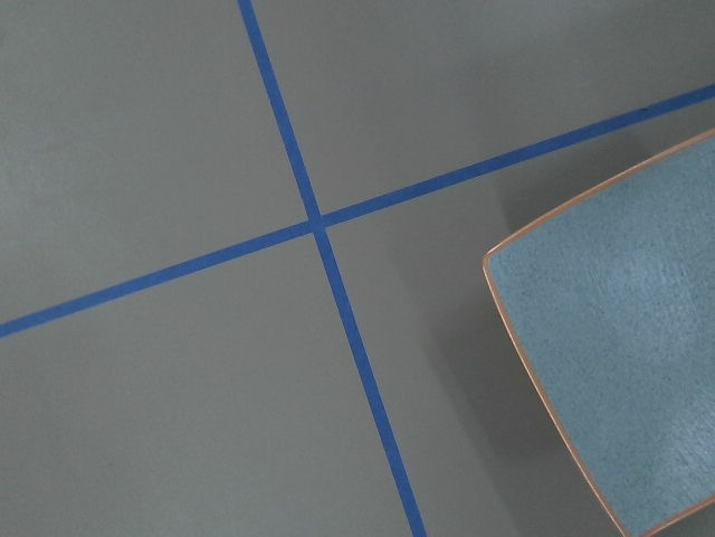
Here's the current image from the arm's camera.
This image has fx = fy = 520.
The picture puts the spot at <690, 272> at a depth of 35.5 centimeters.
In camera coordinates, the spot at <237, 24> has a depth of 40.9 centimeters.
Going straight from the spot at <3, 156> to the spot at <237, 24> covers 21.2 centimeters.
In this image, the depth of the spot at <7, 490> is roughly 39.3 centimeters.
Between the spot at <668, 411> and the spot at <364, 41>, the nearer to the camera turns out to be the spot at <668, 411>.
